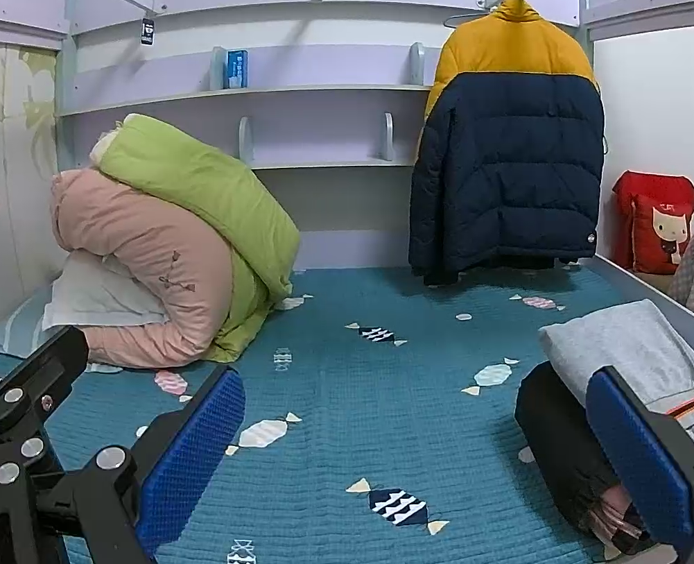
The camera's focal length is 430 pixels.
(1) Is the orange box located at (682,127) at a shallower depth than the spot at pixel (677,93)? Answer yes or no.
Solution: I don't see the orange box anywhere in the frame.
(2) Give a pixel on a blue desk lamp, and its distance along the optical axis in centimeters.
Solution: This photo doesn't show any blue desk lamp.
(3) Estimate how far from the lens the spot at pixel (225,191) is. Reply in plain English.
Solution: Estimated at 106.0 cm.
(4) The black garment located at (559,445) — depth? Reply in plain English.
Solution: The depth is 52.9 cm.
